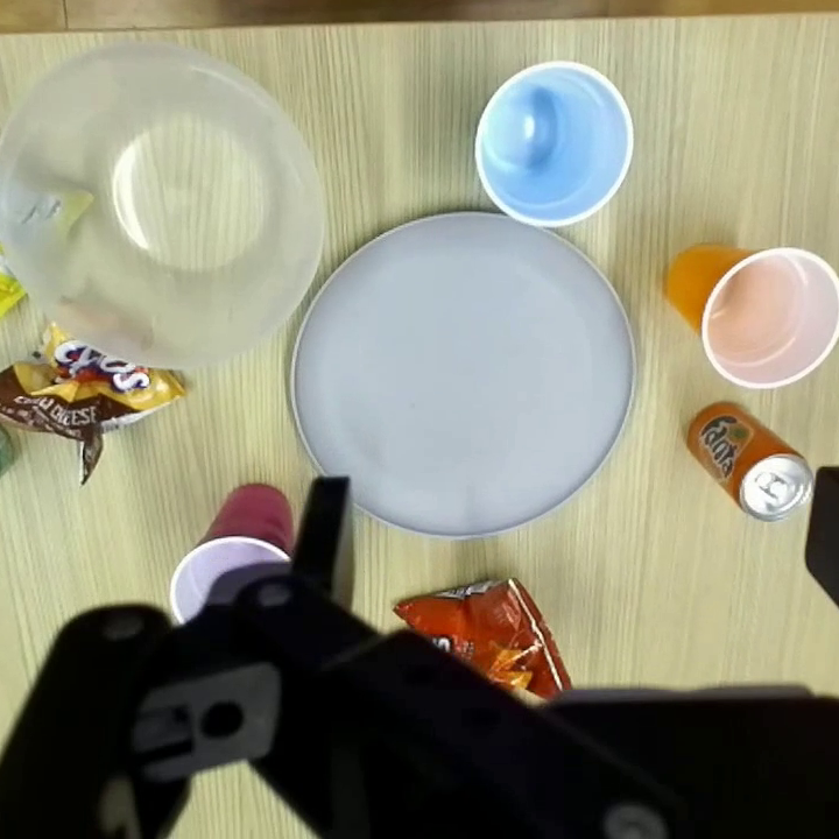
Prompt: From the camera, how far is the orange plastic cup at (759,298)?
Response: 61.0 centimeters.

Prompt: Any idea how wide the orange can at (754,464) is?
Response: The orange can at (754,464): about 5.6 centimeters.

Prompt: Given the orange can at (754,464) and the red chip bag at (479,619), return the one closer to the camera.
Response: I'd say the orange can.

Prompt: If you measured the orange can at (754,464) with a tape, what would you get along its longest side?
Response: 10.8 centimeters or so.

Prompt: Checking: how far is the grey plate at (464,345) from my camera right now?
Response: About 65.3 centimeters from the camera.

